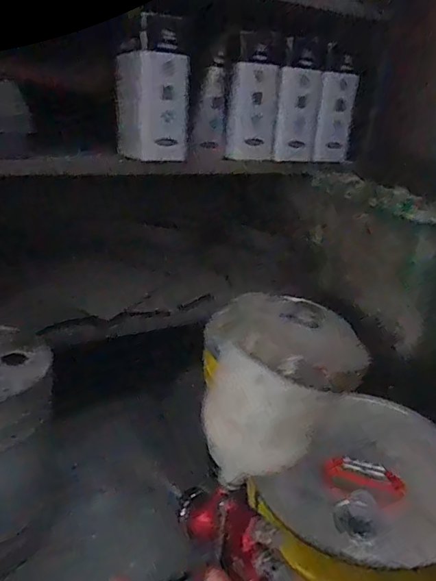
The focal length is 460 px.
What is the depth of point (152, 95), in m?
0.886
